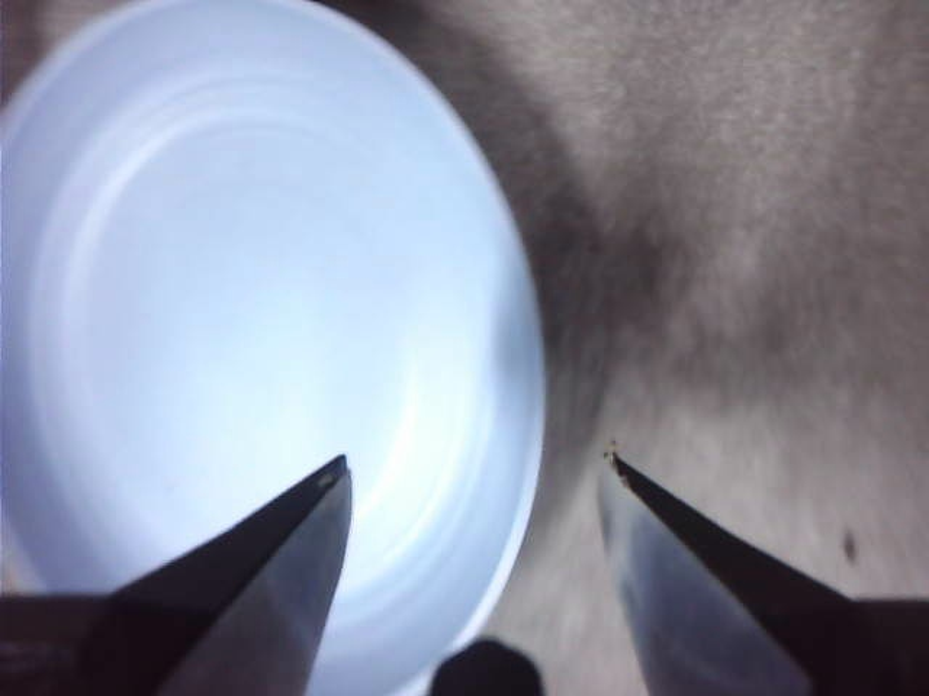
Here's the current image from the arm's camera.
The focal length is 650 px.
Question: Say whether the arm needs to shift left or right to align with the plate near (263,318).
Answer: Left

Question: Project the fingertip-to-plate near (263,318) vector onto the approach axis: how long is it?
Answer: Approximately 8.4 centimetres

